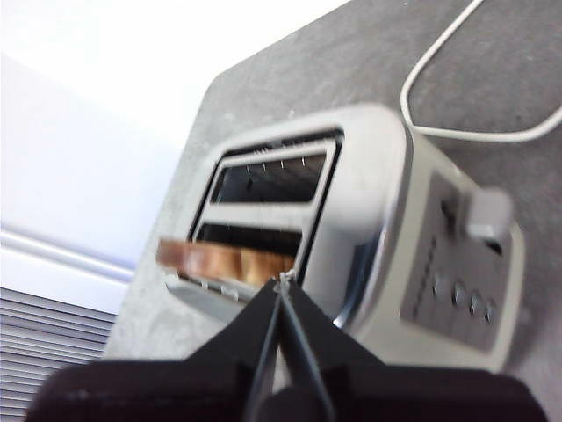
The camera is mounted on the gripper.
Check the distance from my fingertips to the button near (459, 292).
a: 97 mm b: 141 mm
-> b
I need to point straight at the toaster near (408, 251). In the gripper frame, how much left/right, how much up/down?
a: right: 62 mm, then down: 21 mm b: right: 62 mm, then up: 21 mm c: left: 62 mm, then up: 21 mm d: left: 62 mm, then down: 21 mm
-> a
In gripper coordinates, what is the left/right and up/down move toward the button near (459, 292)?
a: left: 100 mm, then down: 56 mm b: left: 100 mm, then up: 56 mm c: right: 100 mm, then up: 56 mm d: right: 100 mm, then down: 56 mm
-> d
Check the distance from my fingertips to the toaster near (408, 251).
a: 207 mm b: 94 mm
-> b
